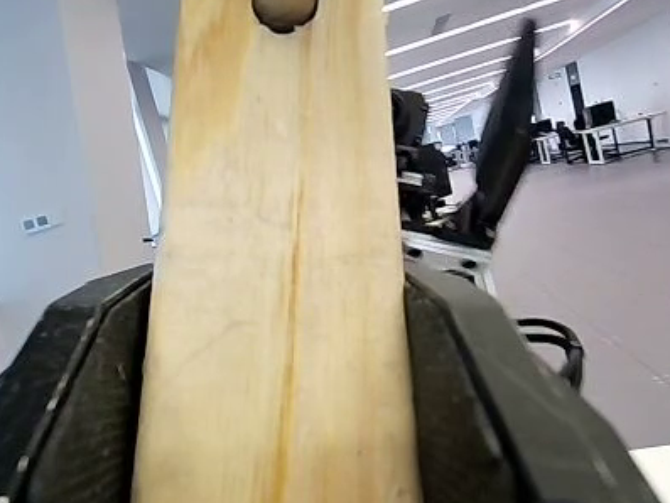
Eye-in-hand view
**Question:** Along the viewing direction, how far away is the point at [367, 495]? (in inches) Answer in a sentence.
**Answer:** In camera coordinates, the point at [367, 495] has a depth of 2.9 inches.

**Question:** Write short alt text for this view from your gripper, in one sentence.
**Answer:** Close-up of a light wooden piece between a robot gripper's dark fingers in a bright, open room.

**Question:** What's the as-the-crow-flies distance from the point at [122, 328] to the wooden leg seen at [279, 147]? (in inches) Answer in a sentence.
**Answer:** The 3D distance between the point at [122, 328] and the wooden leg seen at [279, 147] comes to 1.5 inches.

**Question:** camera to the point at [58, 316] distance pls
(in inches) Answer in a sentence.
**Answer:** The estimated depth of the point at [58, 316] from the camera is 2.6 inches.

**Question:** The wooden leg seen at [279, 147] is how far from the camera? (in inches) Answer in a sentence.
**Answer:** The camera depth at the wooden leg seen at [279, 147] is 3.4 inches.

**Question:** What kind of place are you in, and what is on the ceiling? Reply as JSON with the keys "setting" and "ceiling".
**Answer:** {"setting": "large open indoor space like an office or lab", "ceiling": "long strip lights"}

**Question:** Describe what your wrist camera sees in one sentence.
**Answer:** A pale wooden board with a round hole near its top is held upright between two dark gripper fingers, with black equipment behind it and desks farther back in a large room.

